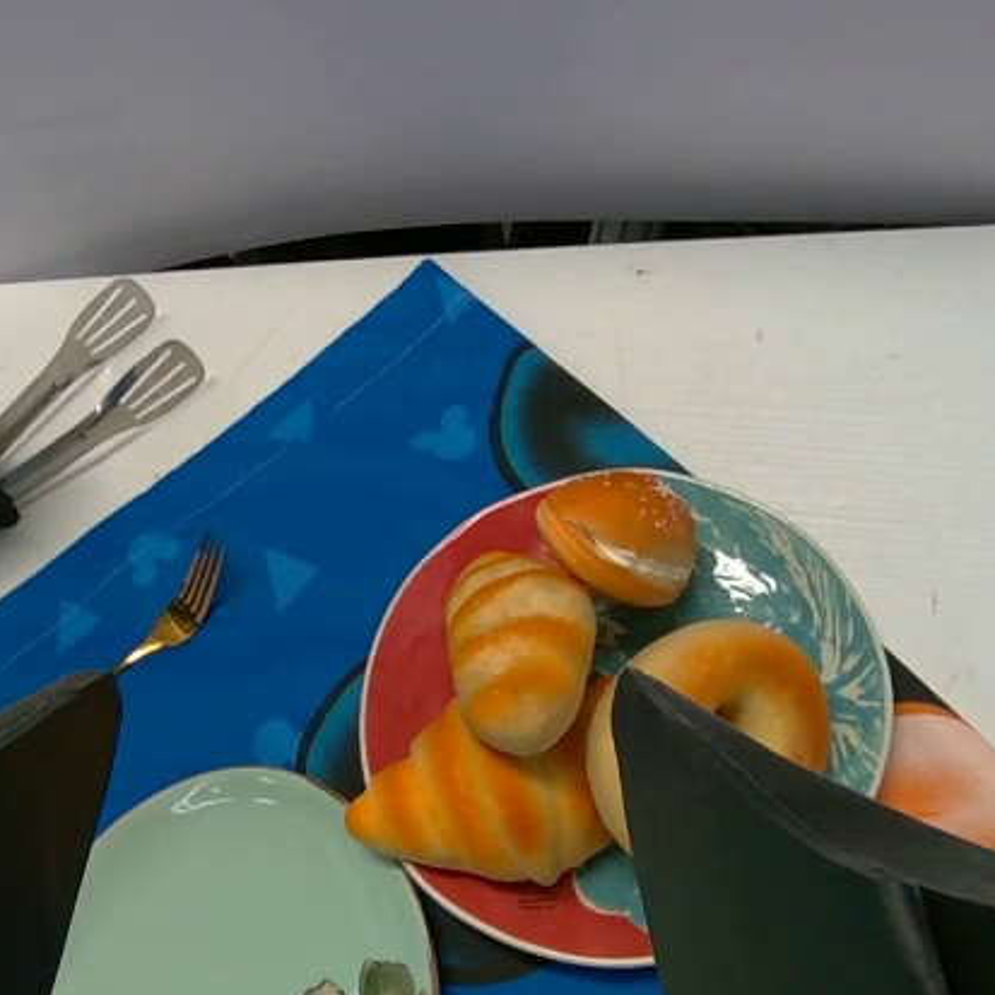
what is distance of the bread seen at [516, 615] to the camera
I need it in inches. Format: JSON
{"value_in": 13.9}
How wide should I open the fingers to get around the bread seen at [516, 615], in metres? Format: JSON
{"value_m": 0.057}
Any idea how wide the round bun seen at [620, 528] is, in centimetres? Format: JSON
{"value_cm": 6.2}
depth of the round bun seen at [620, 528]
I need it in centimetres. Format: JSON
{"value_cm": 36.1}
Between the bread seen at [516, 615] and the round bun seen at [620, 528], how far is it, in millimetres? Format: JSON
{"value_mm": 53}
